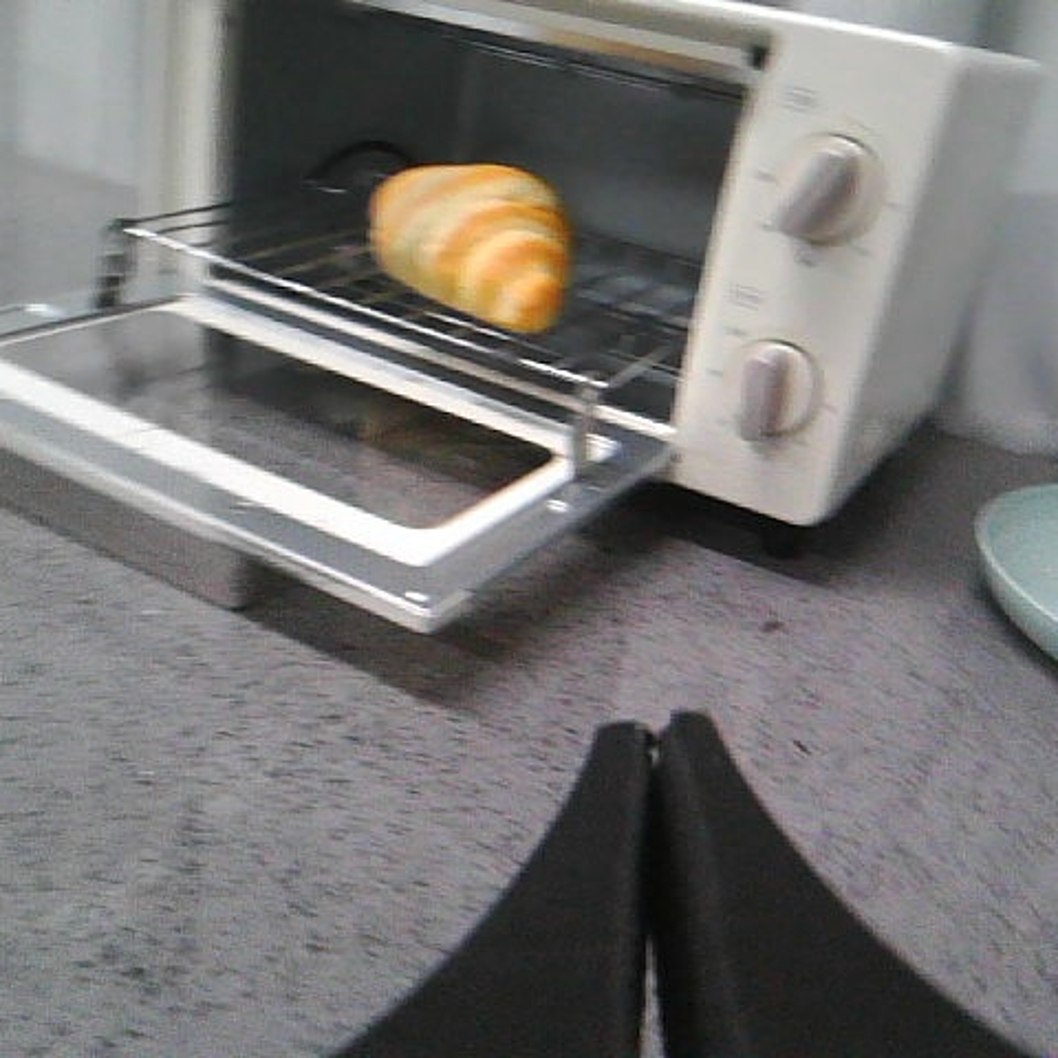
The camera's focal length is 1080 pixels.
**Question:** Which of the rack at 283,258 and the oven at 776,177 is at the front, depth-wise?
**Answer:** oven

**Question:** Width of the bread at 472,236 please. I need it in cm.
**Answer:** 8.6

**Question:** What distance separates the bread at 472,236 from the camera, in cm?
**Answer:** 42.9

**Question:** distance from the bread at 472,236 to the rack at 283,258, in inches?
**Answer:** 7.4

